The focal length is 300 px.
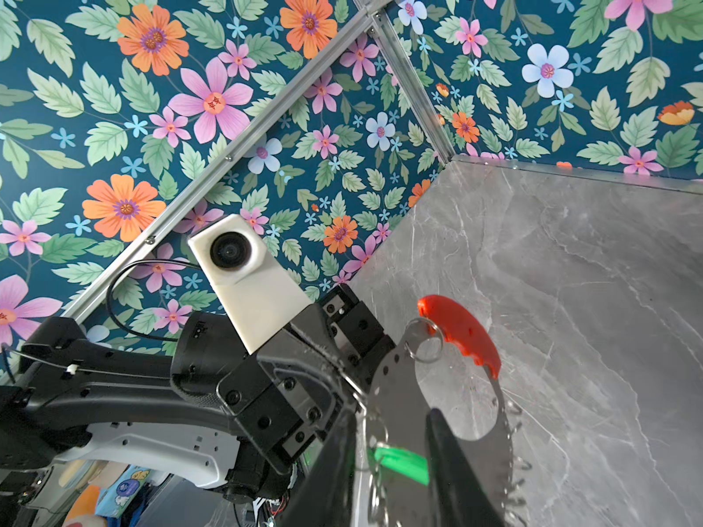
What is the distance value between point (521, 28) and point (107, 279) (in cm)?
84.6

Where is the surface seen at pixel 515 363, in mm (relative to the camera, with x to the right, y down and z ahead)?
(242, 138, 412)

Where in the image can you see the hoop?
(396, 388)

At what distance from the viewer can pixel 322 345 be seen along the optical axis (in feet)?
0.475

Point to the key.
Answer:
(402,461)

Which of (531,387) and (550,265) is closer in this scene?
(531,387)

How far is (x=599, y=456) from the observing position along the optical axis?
0.302m

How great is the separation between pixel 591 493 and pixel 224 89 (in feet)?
2.678

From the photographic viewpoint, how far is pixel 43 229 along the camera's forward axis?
0.590m

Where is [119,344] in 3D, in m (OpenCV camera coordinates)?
(-0.487, 0.160, 0.703)

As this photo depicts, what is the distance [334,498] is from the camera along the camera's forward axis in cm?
6.4

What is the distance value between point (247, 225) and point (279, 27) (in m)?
0.608

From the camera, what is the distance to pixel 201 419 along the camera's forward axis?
0.300 metres

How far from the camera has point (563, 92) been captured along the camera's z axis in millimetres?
454

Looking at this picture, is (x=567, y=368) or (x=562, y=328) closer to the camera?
(x=567, y=368)

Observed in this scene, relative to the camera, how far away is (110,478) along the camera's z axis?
762mm

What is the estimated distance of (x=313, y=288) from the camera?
84.2cm

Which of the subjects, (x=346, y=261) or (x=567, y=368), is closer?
(x=567, y=368)

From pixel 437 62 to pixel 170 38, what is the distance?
0.518m
